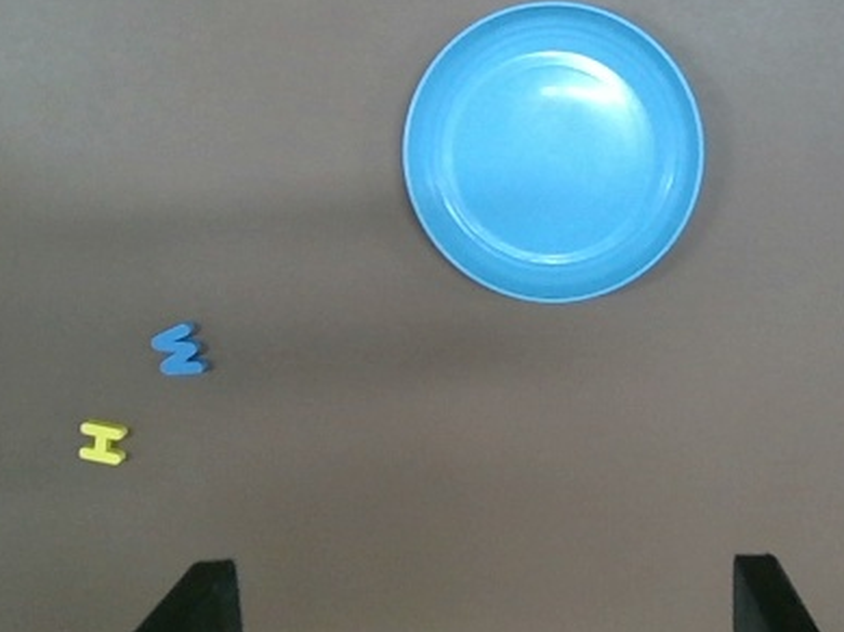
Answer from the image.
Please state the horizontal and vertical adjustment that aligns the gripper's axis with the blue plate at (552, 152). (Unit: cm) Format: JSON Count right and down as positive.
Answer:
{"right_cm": 2.1, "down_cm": -8.7}
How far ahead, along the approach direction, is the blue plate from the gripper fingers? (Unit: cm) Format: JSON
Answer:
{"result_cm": 41.8}
